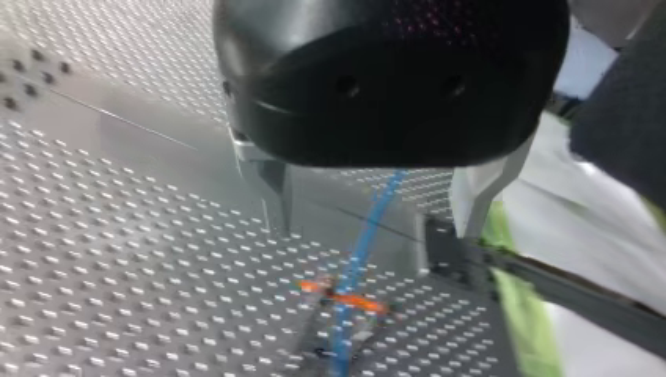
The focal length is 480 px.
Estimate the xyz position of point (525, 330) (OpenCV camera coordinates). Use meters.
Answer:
(0.188, 0.128, 0.481)

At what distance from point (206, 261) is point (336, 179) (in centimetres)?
21.1

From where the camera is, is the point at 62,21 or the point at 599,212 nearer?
the point at 62,21

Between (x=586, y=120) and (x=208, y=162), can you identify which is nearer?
(x=208, y=162)

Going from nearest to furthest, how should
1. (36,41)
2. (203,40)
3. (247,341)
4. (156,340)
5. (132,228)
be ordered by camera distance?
(156,340) < (247,341) < (132,228) < (36,41) < (203,40)

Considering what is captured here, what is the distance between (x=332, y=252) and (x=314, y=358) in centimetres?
12.2

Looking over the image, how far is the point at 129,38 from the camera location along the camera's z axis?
23.82 inches

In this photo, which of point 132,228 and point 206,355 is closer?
point 206,355

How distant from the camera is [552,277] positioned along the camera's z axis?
0.595m

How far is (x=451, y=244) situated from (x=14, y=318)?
414mm

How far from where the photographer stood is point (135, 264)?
0.360 metres

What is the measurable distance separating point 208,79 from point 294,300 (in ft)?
1.134

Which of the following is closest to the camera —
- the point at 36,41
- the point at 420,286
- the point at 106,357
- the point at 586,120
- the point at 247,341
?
the point at 106,357

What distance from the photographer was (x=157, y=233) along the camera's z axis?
0.391 metres

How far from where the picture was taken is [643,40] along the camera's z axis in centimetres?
93.1

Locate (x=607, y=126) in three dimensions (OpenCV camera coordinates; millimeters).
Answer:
(561, -161, 1001)

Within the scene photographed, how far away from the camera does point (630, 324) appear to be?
58.4cm

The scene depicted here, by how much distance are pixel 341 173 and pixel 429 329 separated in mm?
218

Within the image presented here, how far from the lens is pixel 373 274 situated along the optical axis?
0.458m

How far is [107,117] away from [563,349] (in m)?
0.511

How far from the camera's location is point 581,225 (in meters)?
0.736

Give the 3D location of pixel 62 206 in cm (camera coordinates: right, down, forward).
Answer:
(-21.5, 0.2, 37.3)

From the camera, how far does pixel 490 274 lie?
1.756 feet
